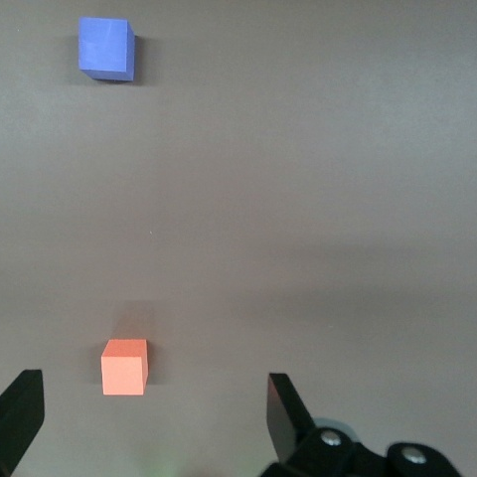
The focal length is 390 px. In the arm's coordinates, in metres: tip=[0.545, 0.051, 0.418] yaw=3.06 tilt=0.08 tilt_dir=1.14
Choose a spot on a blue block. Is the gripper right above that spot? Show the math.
Blue block: pixel (105, 39)
Spot straight below the gripper: (181, 226)
Offset right in the image ~ -0.088 m
Offset up in the image ~ 0.244 m
Image right, in the arm's axes = (cos(yaw), sin(yaw)) = (cos(3.06), sin(3.06)) = (-0.997, 0.082)
Image up, in the arm's axes = (-sin(yaw), cos(yaw)) = (-0.082, -0.997)
Move = offset right * image right + offset up * image up = -0.088 * (-0.997, 0.082) + 0.244 * (-0.082, -0.997) = (0.068, -0.250) m
New position = tip + move = (0.545, 0.051) + (0.068, -0.250) = (0.613, -0.199) m
Length of the move = sqrt(0.068**2 + (-0.250)**2) = 0.259 m
Lined up (within 0.02 m)? 0.259 >= 0.02, so no
